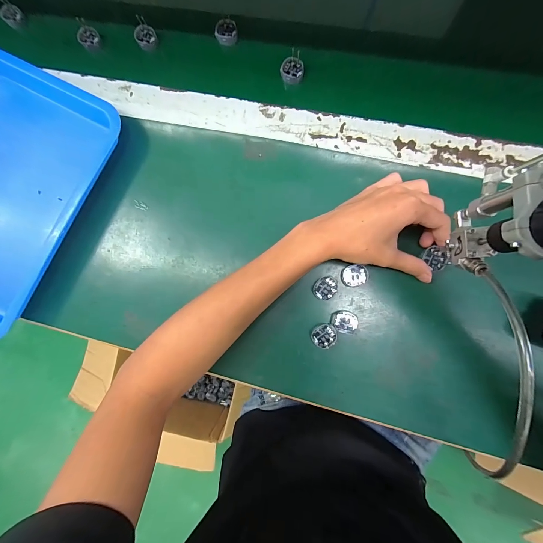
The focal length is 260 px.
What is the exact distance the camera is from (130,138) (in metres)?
0.349

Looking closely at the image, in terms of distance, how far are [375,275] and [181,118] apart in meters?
0.317

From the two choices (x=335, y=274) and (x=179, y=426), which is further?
(x=179, y=426)

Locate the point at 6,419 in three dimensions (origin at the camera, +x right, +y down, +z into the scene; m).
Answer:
(-1.243, 0.693, 1.236)

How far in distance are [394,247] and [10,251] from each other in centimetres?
53.0

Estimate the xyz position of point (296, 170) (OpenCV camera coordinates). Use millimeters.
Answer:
(30, -125, 326)

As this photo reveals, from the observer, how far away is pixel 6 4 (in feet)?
1.266

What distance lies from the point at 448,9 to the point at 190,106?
833 millimetres

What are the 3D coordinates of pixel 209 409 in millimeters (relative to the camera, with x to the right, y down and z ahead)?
(-226, 503, 958)

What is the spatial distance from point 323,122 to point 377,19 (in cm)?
93.8

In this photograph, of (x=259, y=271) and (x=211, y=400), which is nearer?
(x=259, y=271)

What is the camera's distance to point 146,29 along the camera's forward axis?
1.196 ft

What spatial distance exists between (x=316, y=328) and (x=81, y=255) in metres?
0.319

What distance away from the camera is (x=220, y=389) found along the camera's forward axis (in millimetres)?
1026

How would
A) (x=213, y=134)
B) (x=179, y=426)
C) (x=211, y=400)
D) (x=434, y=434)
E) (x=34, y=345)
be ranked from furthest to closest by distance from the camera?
(x=34, y=345), (x=211, y=400), (x=179, y=426), (x=213, y=134), (x=434, y=434)

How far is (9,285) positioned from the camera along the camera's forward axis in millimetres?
393

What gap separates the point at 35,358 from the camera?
1.286 m

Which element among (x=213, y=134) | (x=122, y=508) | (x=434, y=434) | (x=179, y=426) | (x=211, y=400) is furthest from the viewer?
(x=211, y=400)

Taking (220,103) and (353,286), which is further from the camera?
(220,103)

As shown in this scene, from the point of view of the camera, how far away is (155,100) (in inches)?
13.97

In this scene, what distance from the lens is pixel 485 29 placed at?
503 mm

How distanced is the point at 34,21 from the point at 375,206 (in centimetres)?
60.5

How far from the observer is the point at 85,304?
341 millimetres
